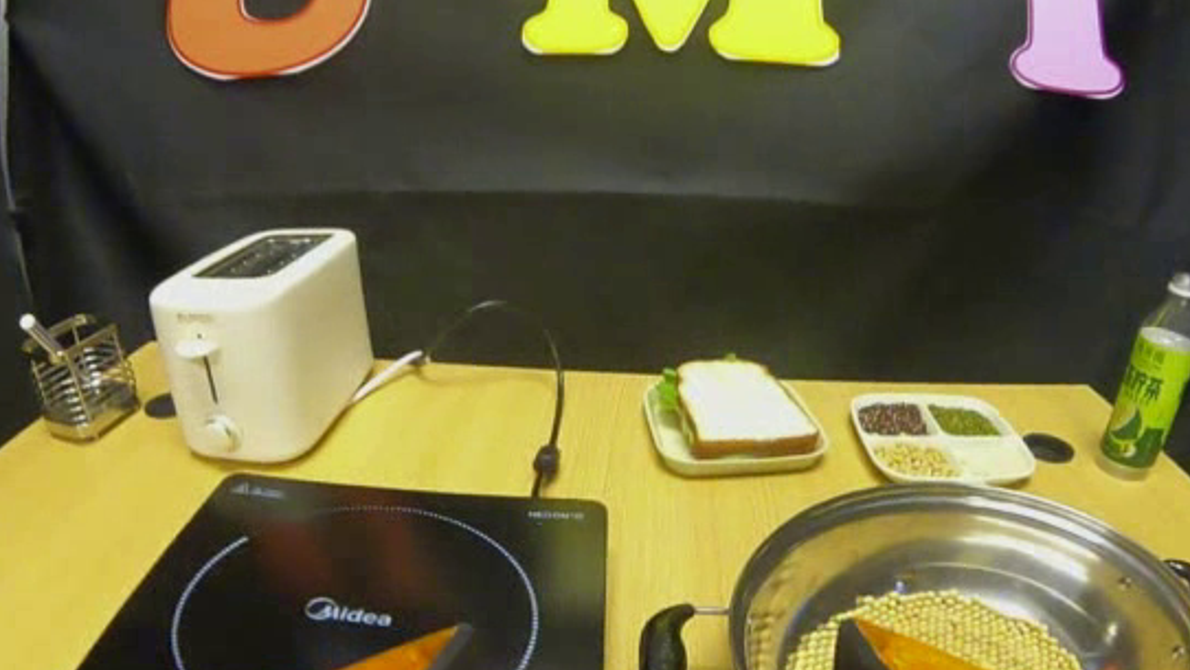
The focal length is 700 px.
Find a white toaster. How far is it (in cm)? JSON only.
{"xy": [257, 310], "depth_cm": 41.8}
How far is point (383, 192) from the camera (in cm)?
66.2
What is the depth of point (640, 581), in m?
0.402
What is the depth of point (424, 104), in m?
0.638
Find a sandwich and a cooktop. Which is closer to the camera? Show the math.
Sandwich: at (727, 398), depth ~ 56.3 cm
Cooktop: at (306, 574), depth ~ 30.8 cm
Compare the depths: 30.8 < 56.3
Answer: cooktop
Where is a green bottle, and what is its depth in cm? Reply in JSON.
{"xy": [1166, 348], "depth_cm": 44.7}
